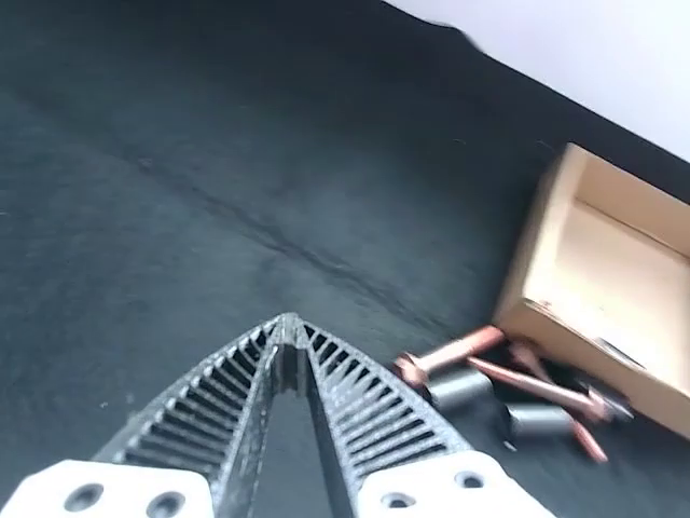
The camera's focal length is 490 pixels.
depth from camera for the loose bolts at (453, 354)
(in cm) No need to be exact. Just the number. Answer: 26
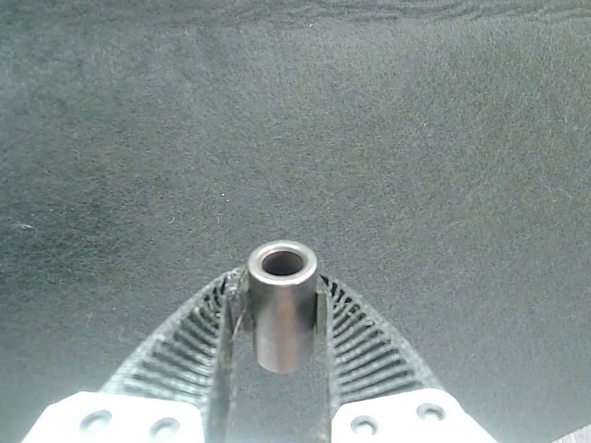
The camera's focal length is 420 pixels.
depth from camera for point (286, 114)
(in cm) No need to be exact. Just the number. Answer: 26
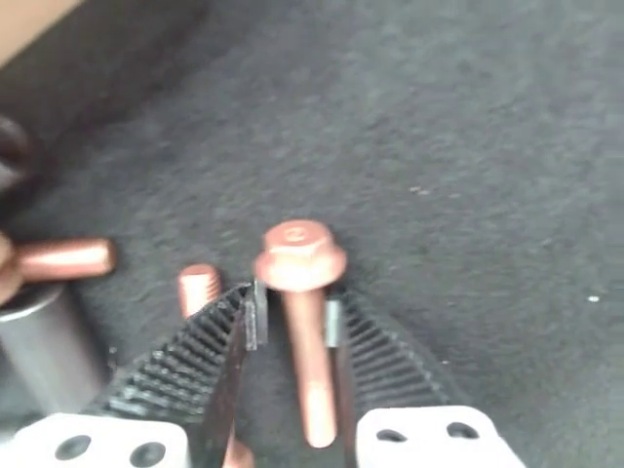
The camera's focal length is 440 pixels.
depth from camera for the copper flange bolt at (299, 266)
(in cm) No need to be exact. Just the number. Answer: 10
